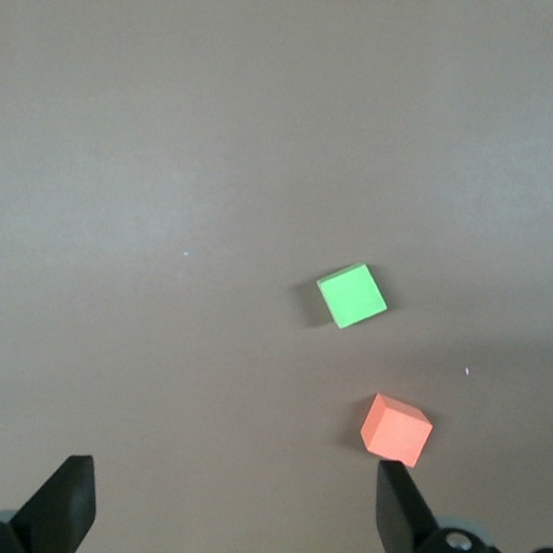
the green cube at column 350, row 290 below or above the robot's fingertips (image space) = above
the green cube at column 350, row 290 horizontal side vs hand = right
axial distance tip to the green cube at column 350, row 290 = 41.0 centimetres
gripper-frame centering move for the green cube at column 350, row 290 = right: 10.8 centimetres; up: 4.1 centimetres
